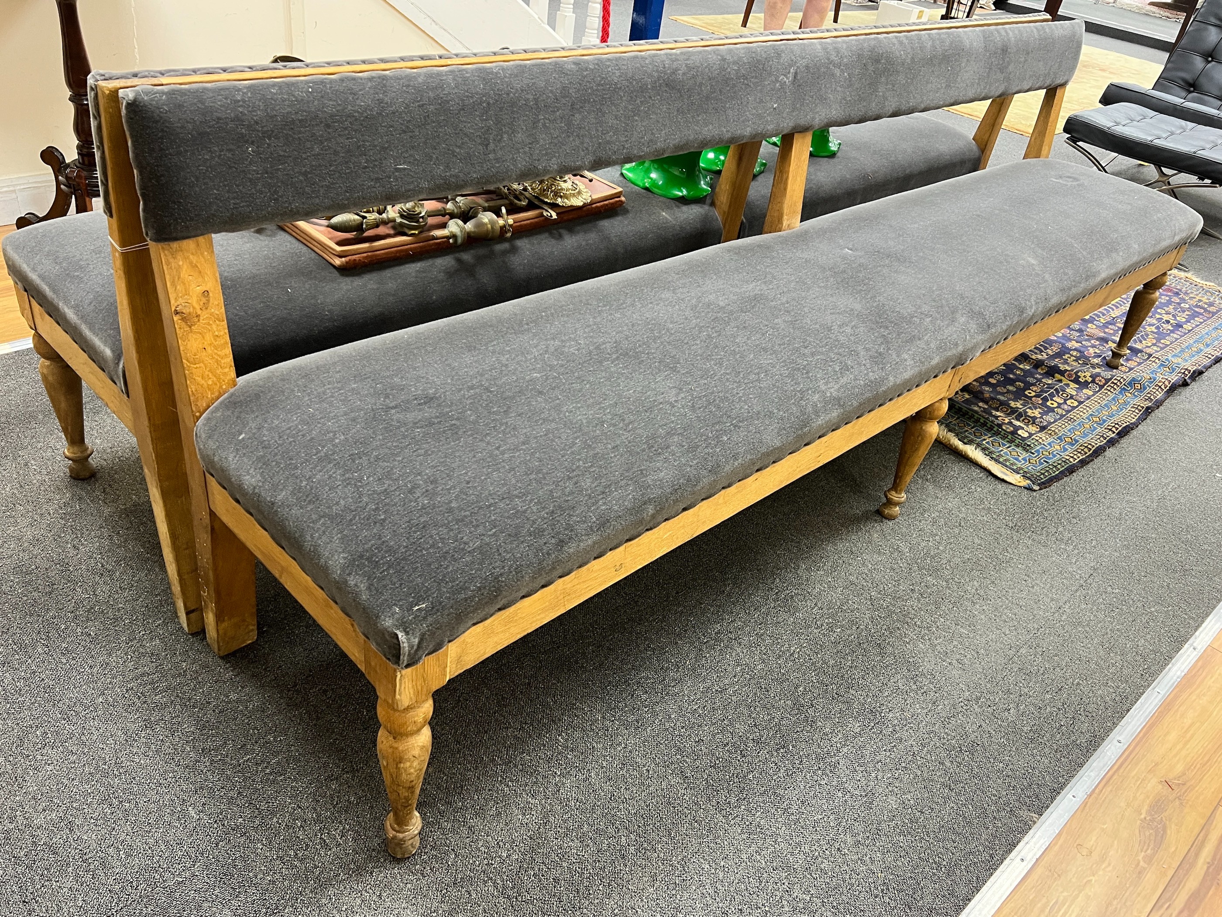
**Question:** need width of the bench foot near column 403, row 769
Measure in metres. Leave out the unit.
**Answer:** 0.08

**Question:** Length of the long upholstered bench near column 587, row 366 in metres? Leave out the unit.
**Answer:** 2.21

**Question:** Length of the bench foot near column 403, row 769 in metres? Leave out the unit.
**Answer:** 0.30

